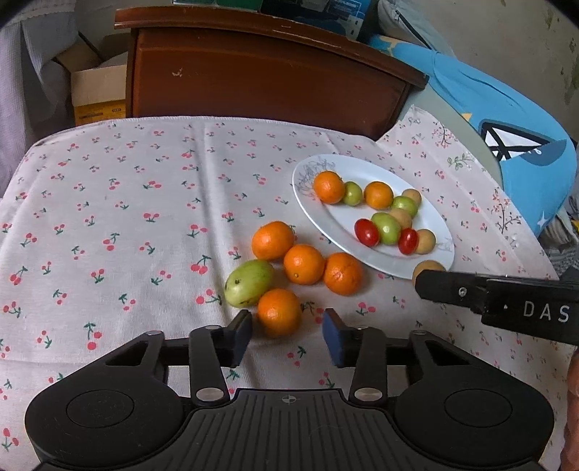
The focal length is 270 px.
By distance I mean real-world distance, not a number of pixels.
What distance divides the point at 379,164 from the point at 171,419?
1.438ft

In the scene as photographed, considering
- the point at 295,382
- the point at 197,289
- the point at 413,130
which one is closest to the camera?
the point at 295,382

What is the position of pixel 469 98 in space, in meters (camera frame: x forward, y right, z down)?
(0.303, 0.280, -0.236)

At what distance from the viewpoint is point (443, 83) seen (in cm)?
34.0

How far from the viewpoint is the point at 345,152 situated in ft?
1.291

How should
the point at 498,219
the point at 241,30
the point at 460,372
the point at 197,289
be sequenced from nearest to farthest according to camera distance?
the point at 460,372 → the point at 197,289 → the point at 241,30 → the point at 498,219

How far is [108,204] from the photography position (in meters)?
0.201

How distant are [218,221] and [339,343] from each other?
0.160 metres

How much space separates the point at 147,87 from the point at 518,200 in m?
0.525

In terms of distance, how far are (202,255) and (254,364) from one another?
9.1 cm

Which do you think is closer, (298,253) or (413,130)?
(298,253)

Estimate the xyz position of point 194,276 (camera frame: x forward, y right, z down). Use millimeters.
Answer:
(183, -68, 18)

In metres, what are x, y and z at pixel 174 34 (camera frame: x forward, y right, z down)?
(0.239, -0.147, -0.275)

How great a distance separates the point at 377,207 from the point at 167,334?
0.246m

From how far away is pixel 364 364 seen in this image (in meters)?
0.076

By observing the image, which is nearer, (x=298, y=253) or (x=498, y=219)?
(x=298, y=253)

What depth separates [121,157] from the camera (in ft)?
0.817

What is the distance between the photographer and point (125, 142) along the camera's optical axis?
0.878 feet

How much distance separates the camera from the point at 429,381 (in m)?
0.062

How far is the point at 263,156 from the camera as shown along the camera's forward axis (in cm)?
31.7

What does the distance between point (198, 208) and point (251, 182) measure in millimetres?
71

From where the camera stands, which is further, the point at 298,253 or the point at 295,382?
the point at 298,253

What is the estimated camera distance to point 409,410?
0.053 m
